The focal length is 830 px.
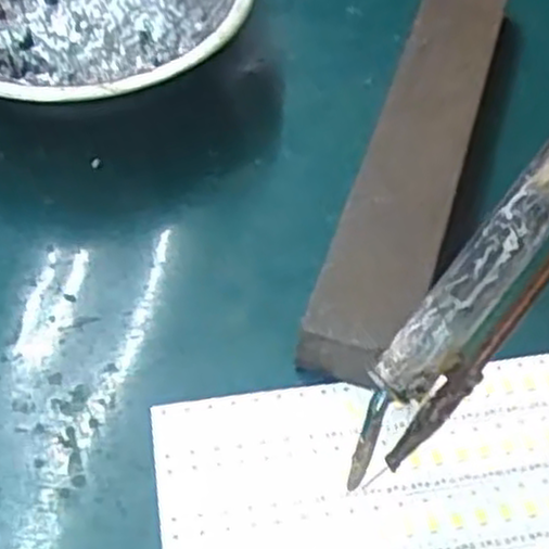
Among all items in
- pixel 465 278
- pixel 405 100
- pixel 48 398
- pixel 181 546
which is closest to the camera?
pixel 465 278

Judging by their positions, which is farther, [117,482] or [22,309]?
[22,309]

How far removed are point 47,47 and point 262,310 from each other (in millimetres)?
129

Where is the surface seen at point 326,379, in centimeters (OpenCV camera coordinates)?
(1.5, 3.0, 24.0)

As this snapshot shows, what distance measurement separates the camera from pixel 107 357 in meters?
0.24

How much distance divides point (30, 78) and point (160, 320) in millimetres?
114

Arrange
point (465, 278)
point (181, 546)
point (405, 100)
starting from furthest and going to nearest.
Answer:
1. point (405, 100)
2. point (181, 546)
3. point (465, 278)

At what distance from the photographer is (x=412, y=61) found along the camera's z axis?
29.5cm

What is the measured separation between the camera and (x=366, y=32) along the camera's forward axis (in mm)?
335

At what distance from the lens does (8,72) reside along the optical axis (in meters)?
0.30

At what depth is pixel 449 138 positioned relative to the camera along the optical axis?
275 mm

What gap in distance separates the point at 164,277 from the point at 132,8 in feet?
0.42

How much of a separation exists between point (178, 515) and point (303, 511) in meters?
0.03

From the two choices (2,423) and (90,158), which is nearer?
(2,423)

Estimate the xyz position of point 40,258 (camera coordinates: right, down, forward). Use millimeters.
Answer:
(-75, -5, 262)

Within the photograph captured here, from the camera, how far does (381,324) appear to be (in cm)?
23.0

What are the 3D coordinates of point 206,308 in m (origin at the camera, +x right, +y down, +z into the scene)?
(-0.021, 0.010, 0.254)

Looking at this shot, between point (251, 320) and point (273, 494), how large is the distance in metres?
0.05

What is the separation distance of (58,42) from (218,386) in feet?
0.47

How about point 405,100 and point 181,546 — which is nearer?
point 181,546

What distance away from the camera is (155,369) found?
24.1cm

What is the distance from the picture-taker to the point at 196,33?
12.40 inches

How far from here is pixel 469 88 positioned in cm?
28.9
